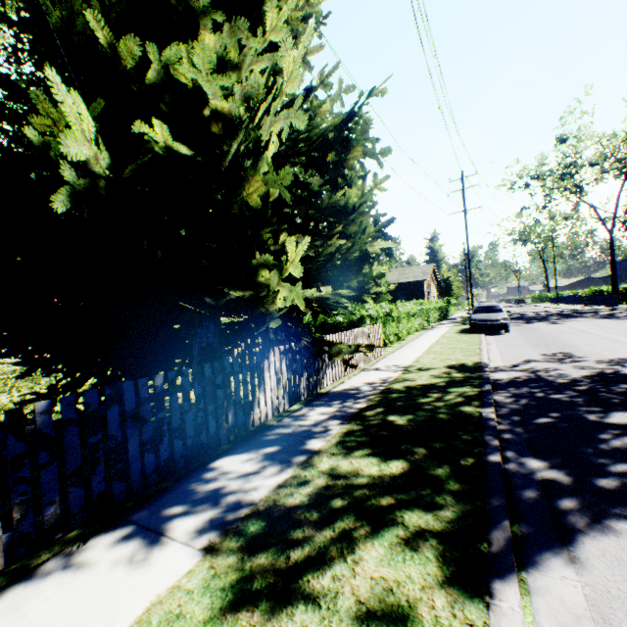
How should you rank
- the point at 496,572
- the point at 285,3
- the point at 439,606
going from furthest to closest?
the point at 285,3
the point at 496,572
the point at 439,606

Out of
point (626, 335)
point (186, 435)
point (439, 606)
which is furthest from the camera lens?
point (626, 335)

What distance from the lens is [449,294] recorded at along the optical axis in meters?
46.2

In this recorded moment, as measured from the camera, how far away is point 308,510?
285cm

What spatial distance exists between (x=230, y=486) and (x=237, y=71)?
5.38 meters

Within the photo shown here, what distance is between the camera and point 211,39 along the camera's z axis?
4.07 m

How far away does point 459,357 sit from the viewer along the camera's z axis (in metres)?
10.2

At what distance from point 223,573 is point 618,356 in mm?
11400

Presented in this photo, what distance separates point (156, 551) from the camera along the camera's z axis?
2.51 meters

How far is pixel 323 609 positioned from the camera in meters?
1.89

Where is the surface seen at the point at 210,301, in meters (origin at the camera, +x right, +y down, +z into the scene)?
(-1.31, -0.16, 3.98)

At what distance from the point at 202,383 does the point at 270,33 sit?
4.69 m

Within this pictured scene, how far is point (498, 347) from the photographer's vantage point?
1233cm

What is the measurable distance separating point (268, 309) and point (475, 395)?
4548 mm

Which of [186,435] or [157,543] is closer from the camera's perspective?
[157,543]

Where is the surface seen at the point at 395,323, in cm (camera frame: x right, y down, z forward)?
(397, 50, 1521)

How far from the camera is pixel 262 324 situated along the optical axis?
173 inches

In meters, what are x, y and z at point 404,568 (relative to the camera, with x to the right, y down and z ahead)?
(0.62, 1.74, 2.14)

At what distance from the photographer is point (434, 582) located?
2018mm

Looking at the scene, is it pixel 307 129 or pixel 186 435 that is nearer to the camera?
pixel 186 435

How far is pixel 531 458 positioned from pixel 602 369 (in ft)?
18.9

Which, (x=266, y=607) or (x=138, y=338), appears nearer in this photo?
(x=266, y=607)

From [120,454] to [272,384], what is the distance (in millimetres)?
2810
